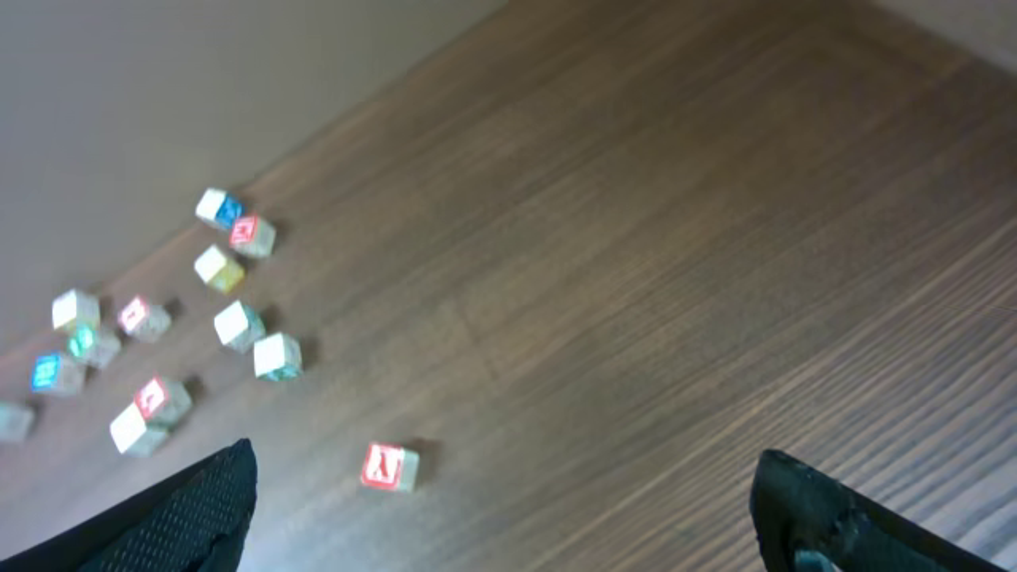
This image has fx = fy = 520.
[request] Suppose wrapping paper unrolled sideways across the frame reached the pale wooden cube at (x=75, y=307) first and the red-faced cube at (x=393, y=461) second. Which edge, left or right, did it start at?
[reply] left
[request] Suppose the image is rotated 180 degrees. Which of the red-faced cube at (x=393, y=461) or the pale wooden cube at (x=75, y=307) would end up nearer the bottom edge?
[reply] the pale wooden cube
